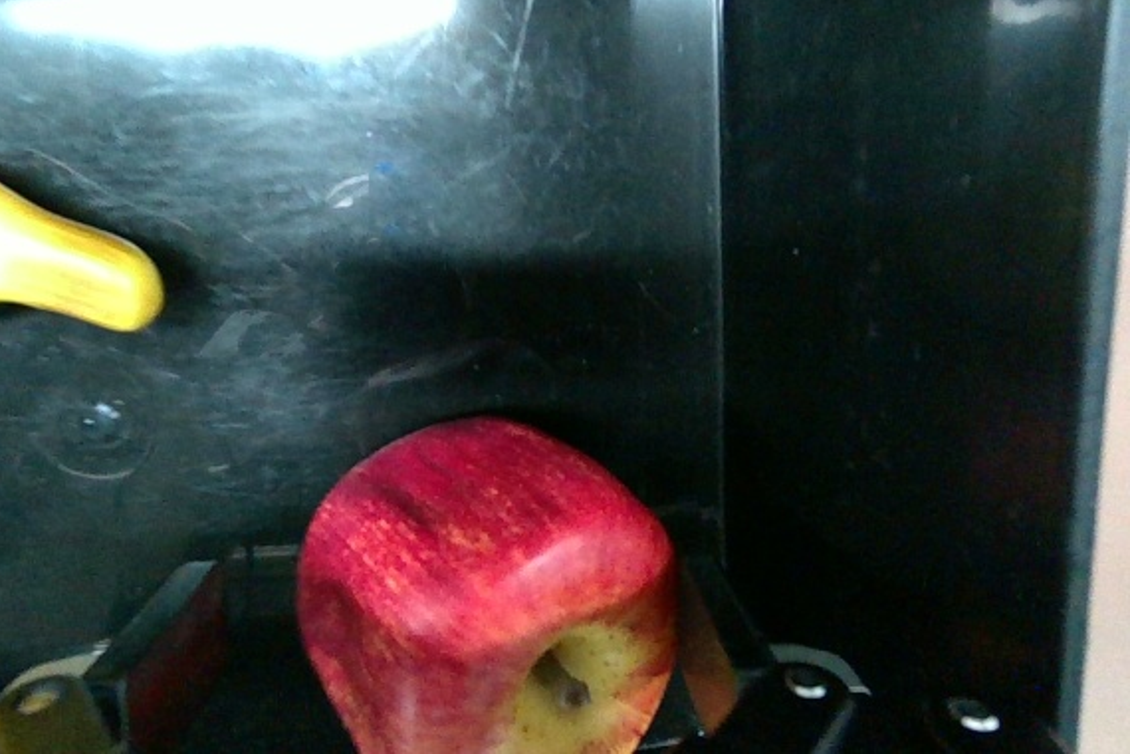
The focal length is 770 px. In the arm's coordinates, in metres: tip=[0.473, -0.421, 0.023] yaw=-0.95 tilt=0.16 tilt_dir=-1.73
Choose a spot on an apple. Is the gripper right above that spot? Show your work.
Apple: at (486, 584)
Where the gripper would land: (453, 577)
Offset right in the picture ≈ 0.005 m
Offset up in the picture ≈ 0.020 m
Picture right, in the arm's axes = (cos(yaw), sin(yaw)) = (cos(-0.95), sin(-0.95)) = (0.582, -0.813)
Picture up, in the arm's axes = (-sin(yaw), cos(yaw)) = (0.813, 0.582)
Move = offset right × picture right + offset up × picture up = 0.005 × (0.582, -0.813) + 0.020 × (0.813, 0.582) = (0.019, 0.008) m
Goal = tip + move = (0.473, -0.421) + (0.019, 0.008) = (0.492, -0.413) m
Distance to move = √(0.019² + 0.008²) = 0.021 m
Lined up (within 0.02 m)? 0.021 ≥ 0.02, so no
